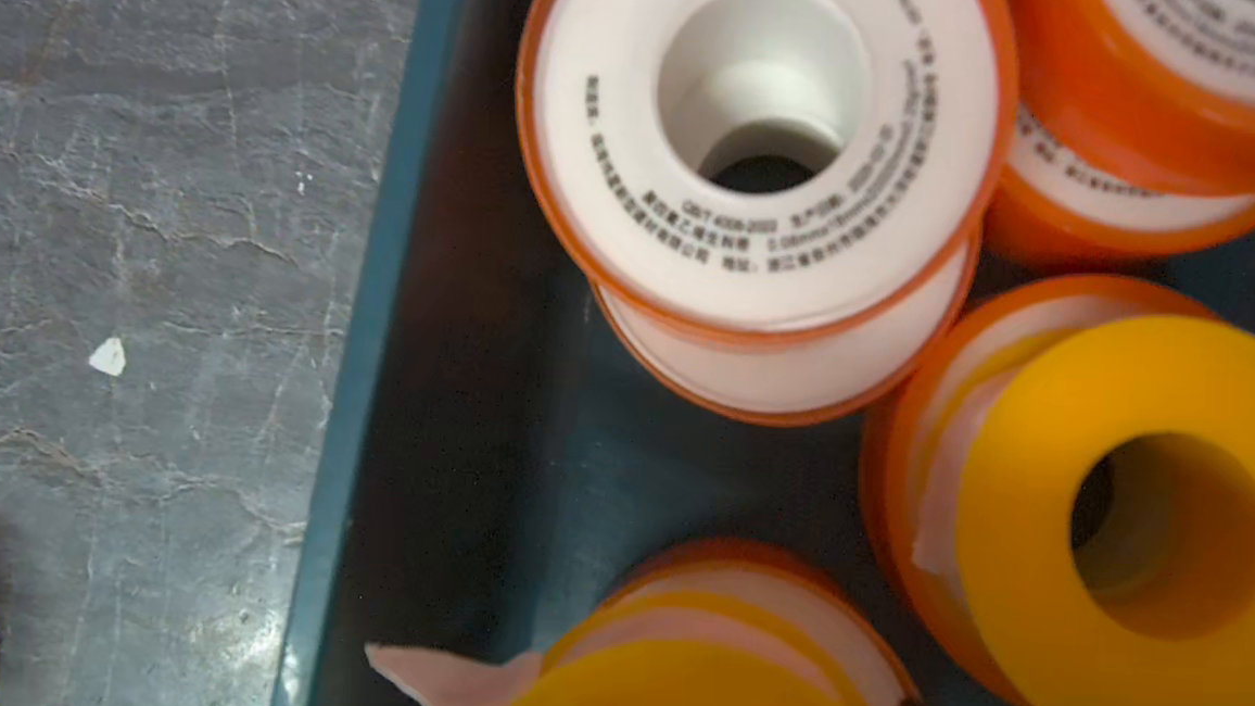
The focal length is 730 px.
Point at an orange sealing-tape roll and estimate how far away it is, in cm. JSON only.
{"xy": [764, 67], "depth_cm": 12.0}
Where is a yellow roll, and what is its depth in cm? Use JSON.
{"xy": [1192, 642], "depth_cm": 10.1}
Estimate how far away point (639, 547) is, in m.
0.152
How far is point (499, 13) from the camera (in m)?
0.109
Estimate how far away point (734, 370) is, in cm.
12.6
